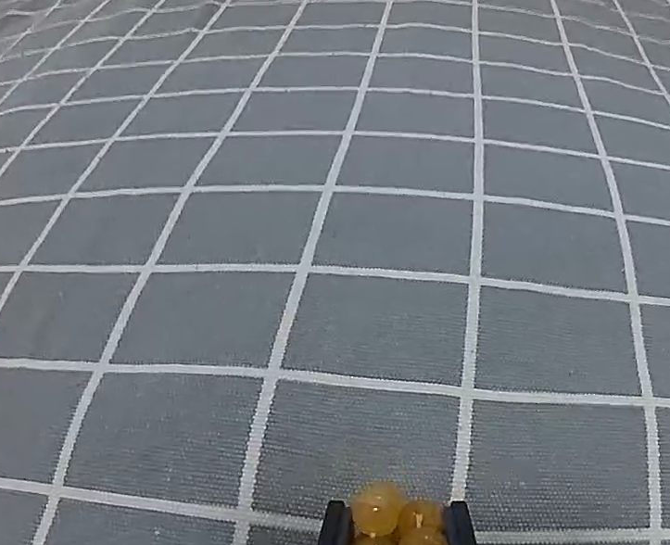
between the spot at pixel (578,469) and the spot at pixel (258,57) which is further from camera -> It's the spot at pixel (258,57).
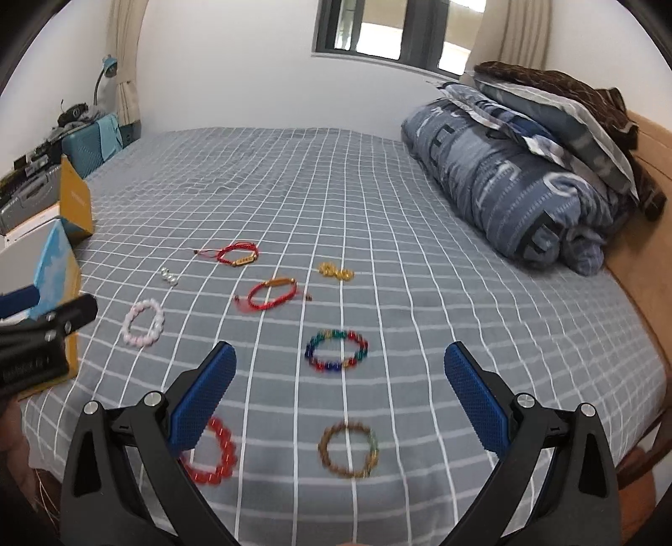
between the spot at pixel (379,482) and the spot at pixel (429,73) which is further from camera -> It's the spot at pixel (429,73).
